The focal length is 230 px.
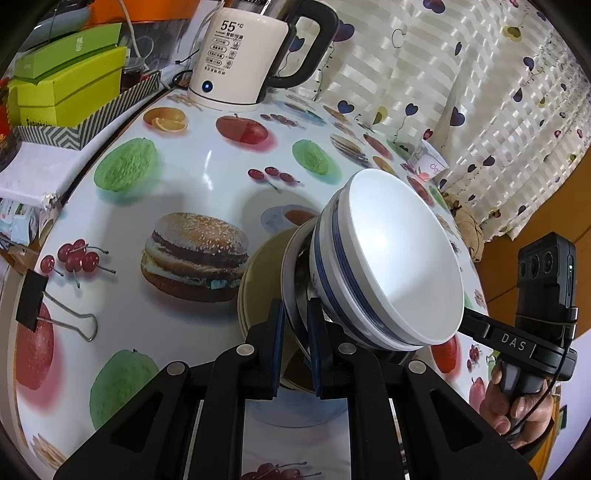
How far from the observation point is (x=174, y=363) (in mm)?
65

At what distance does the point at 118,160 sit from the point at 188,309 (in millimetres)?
191

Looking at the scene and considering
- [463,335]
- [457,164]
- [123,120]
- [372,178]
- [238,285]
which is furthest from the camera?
[457,164]

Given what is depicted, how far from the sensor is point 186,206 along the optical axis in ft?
0.661

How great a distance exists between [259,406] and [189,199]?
19.7cm

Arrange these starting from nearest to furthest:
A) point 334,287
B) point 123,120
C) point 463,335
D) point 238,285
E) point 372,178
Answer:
point 334,287
point 372,178
point 238,285
point 123,120
point 463,335

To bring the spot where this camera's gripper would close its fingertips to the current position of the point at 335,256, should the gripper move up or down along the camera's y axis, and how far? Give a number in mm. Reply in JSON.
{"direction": "up", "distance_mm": 31}

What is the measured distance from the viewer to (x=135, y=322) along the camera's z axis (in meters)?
0.133

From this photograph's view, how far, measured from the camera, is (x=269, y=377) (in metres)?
0.067

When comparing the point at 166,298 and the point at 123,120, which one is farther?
the point at 123,120

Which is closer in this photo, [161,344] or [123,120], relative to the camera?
[161,344]

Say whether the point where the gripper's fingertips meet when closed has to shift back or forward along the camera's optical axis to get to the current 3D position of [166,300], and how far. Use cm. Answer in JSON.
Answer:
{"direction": "forward", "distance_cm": 2.3}

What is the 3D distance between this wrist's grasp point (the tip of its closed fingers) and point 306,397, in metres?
0.093

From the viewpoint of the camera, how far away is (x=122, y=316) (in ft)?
0.425

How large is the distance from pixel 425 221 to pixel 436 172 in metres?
0.525

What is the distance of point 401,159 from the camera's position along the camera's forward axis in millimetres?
569

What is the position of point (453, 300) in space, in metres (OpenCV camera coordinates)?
(0.107, 0.035, 0.122)

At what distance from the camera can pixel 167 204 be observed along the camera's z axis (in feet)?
0.632

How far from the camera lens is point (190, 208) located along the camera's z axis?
7.97 inches

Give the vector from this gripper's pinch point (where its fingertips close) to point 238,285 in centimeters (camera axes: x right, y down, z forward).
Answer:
(-4.7, -0.3, 5.5)

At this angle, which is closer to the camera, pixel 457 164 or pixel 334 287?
pixel 334 287

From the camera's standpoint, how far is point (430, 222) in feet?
0.500

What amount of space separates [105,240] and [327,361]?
7.76 inches

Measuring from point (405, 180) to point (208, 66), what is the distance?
1.580ft

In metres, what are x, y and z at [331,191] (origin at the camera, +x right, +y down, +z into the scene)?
(0.053, -0.080, 0.312)

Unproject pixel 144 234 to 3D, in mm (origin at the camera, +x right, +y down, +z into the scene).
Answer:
(-131, -12, 169)

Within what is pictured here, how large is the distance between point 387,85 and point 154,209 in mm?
593
